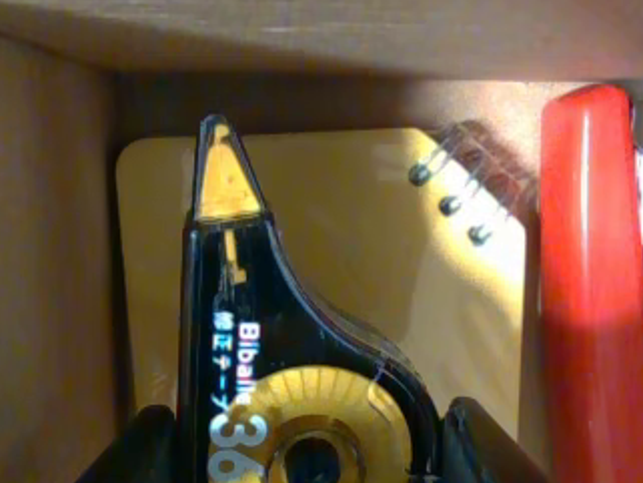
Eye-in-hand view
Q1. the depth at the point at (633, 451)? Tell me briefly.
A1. Close to 135 mm.

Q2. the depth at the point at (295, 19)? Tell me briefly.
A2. Close to 68 mm.

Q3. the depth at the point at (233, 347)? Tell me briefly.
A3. Close to 87 mm.

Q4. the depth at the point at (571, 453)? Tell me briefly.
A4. Close to 138 mm.

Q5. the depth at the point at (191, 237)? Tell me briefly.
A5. Close to 87 mm.

